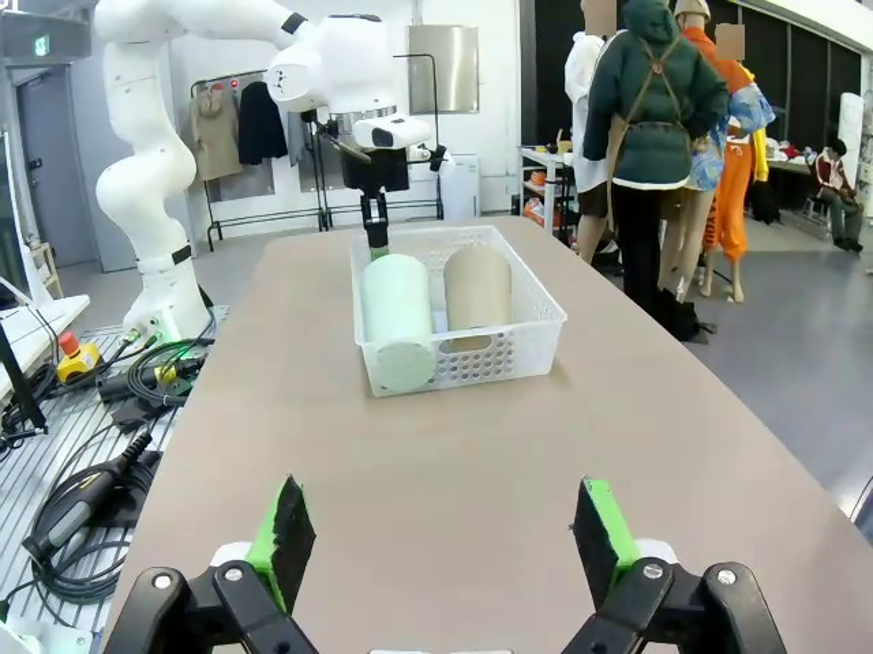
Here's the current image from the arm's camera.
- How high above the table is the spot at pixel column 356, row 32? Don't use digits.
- thirty-seven centimetres
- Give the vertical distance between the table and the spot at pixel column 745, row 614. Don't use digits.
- twenty-one centimetres
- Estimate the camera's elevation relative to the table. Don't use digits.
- twenty-nine centimetres
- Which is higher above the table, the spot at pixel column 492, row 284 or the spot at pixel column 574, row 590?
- the spot at pixel column 492, row 284
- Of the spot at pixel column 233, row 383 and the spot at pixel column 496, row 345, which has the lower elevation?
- the spot at pixel column 233, row 383
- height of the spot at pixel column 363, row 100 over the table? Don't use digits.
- twenty-nine centimetres
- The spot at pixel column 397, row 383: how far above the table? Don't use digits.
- two centimetres
